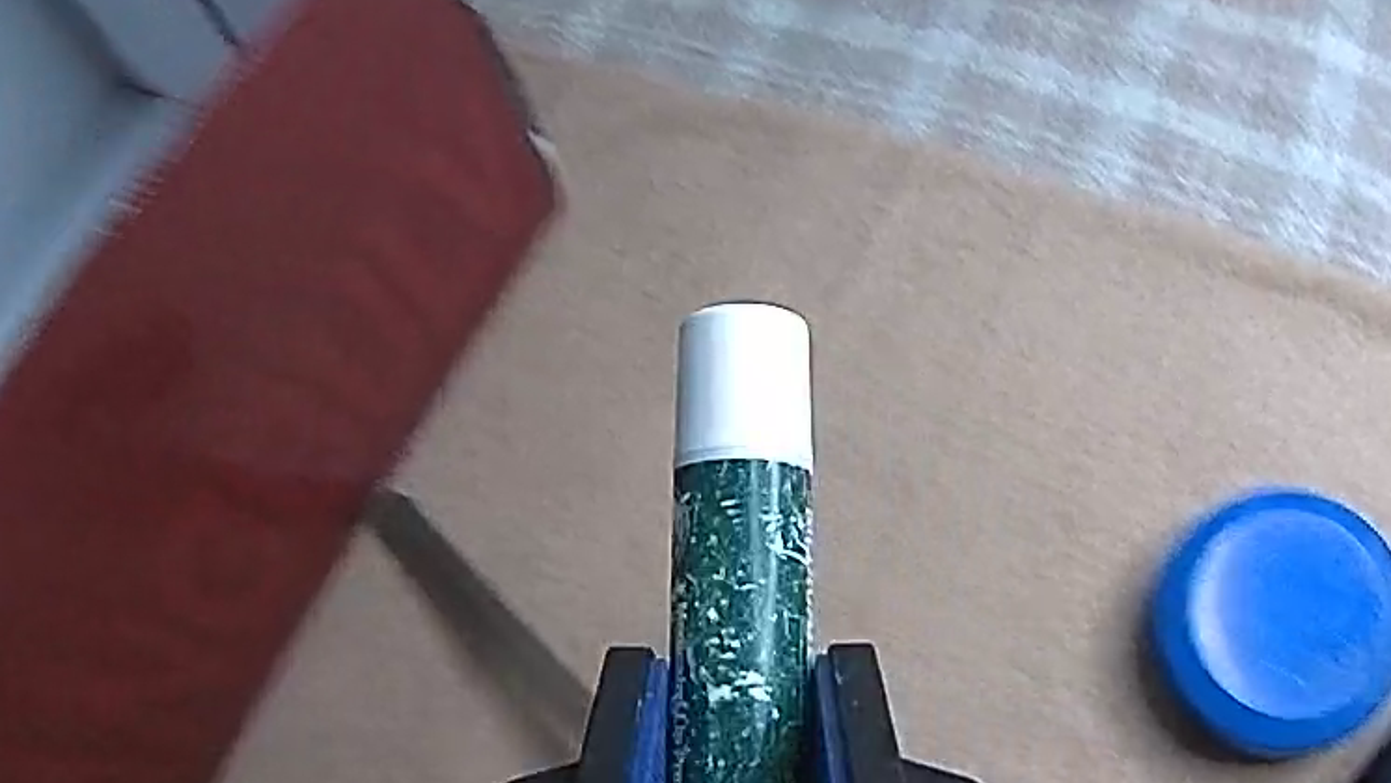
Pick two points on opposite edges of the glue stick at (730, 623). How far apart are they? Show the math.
Physical span: about 1.5 cm
Endpoints: (670, 623), (813, 625)
Span in pixels = sqrt((813 - 670)^2 + (625 - 623)^2) = 143 px
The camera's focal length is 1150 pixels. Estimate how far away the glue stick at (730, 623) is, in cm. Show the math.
Depth = focal length * physical span / span in pixels = 1150 * 1.5 / 143 = 12.1 cm
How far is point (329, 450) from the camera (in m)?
0.23
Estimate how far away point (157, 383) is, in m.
0.18
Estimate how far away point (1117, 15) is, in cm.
27.6
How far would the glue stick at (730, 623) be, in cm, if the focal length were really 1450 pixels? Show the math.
Depth = focal length * physical span / span in pixels = 1450 * 1.5 / 143 = 15.2 cm
